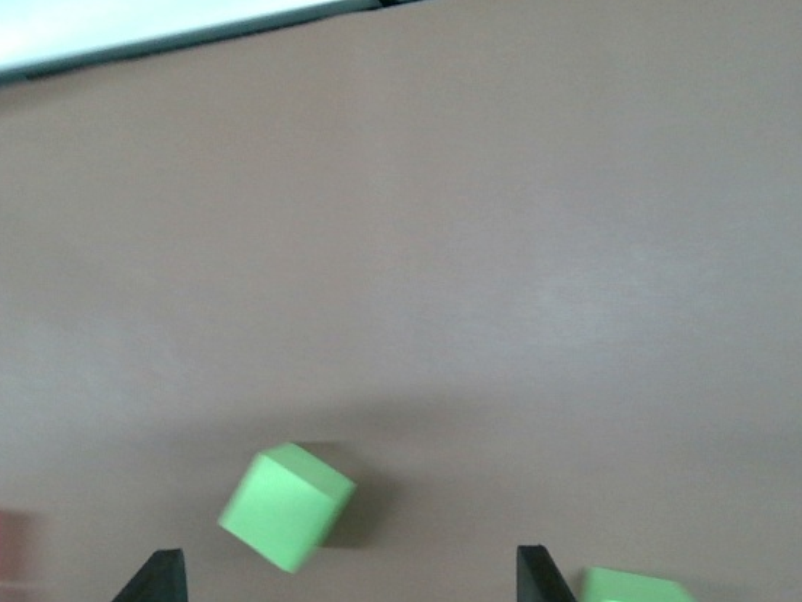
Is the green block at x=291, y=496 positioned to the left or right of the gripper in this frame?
Left

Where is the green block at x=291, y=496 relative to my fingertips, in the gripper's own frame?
Left 5.4 centimetres, down 6.3 centimetres, forward 20.9 centimetres

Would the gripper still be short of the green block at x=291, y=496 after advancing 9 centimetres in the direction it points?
Yes

